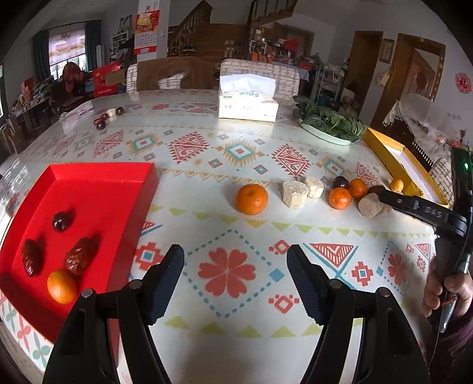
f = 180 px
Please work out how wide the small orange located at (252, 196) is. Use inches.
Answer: about 1.4 in
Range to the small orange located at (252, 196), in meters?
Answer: about 0.196 m
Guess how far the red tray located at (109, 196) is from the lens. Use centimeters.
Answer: about 20.5 cm
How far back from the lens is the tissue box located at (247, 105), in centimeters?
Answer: about 37.5 cm
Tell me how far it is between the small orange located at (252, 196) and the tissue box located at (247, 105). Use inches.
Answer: about 10.9 in
